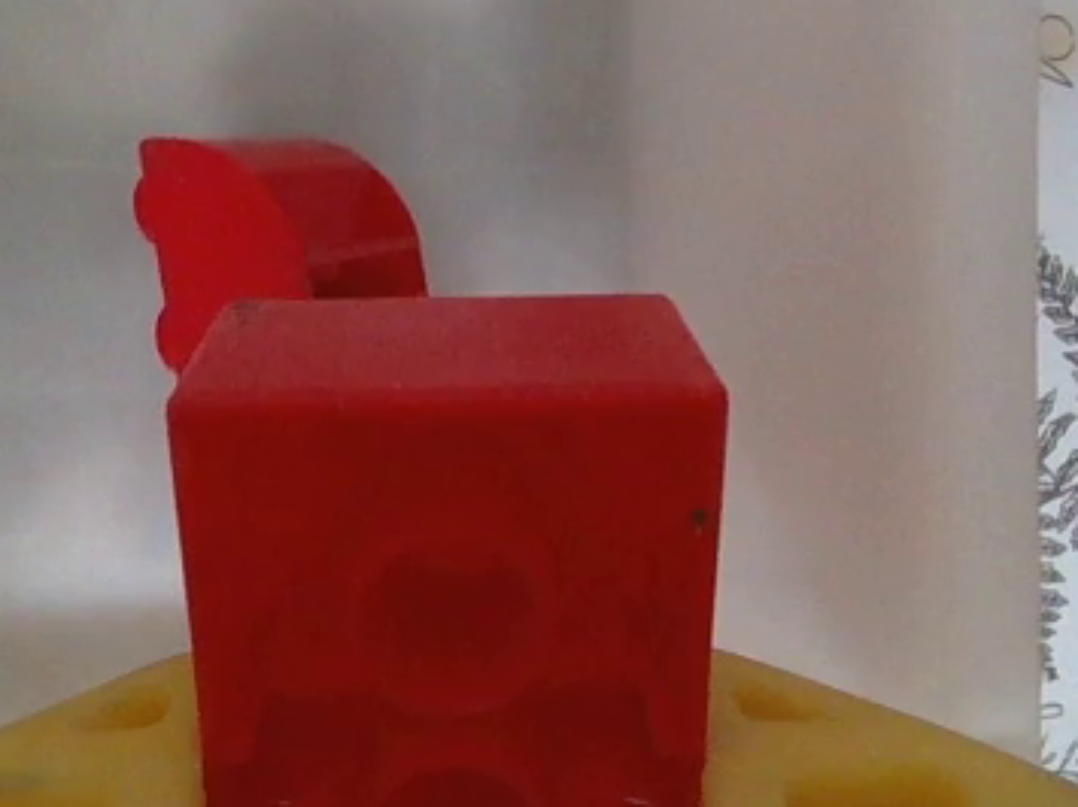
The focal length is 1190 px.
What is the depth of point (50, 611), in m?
0.16
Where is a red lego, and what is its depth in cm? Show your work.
Pixel: (447, 502)
Opposite edges: (195, 646), (709, 646)
Apparent size = 709 − 195 = 514 px
Real size ≈ 2.9 cm
Depth = focal length × real size / apparent size = 1190 × 2.9 / 514 = 6.7 cm
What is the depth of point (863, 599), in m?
0.11
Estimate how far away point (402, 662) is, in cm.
6.5
